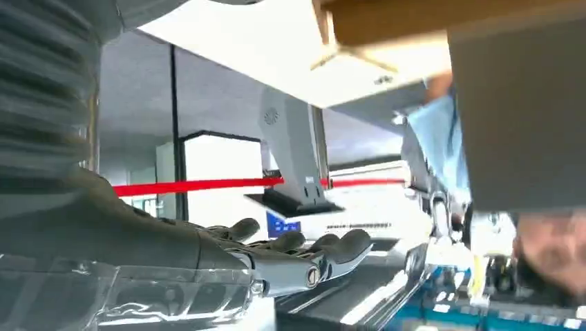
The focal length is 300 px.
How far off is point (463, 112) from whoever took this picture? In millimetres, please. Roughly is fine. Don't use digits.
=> two hundred seventy-one millimetres
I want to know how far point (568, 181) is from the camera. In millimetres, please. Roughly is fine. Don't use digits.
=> two hundred eighteen millimetres
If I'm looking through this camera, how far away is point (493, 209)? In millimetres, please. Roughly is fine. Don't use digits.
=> two hundred thirty-eight millimetres
